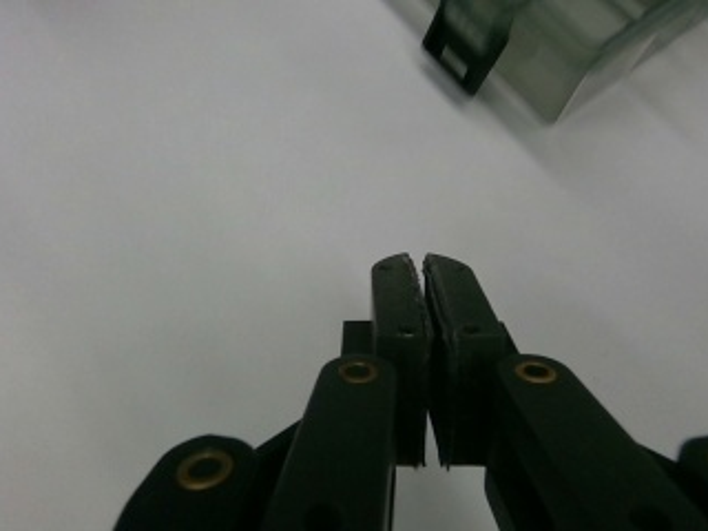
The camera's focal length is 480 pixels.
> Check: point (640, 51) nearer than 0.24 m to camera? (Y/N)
Y
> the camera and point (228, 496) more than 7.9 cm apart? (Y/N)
N
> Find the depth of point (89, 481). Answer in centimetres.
The distance between the lens and point (89, 481) is 14.2 cm.
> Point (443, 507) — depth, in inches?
Point (443, 507) appears at a camera distance of 5.3 in.
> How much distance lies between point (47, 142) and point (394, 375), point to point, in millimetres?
The direct distance between point (47, 142) and point (394, 375) works out to 169 mm.
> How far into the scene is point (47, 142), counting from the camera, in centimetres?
The z-distance from the camera to point (47, 142) is 17.7 cm.
